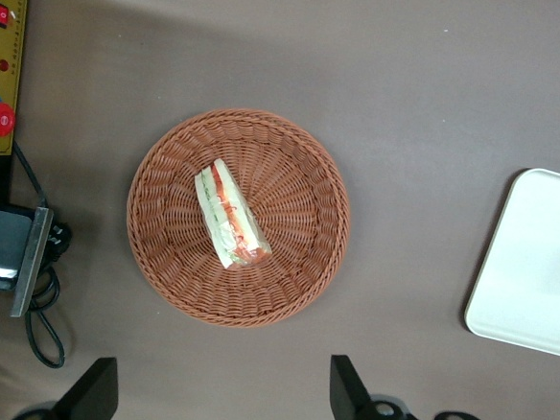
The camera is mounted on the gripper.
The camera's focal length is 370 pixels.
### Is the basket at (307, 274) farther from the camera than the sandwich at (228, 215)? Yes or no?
Yes

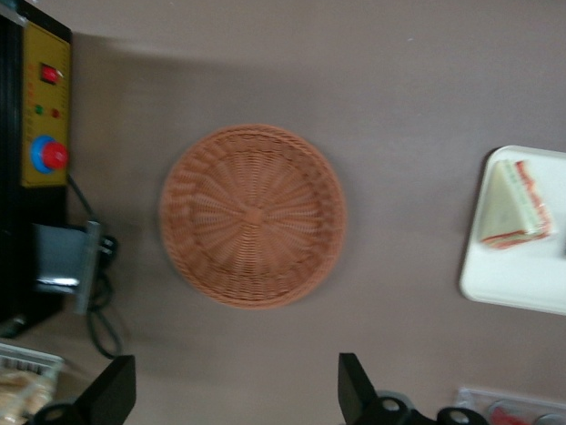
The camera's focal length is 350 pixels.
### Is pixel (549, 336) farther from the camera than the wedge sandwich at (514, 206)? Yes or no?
Yes

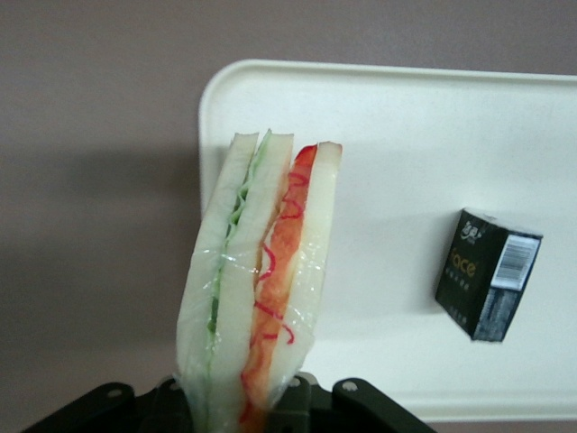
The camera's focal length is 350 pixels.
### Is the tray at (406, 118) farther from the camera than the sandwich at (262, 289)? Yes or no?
Yes

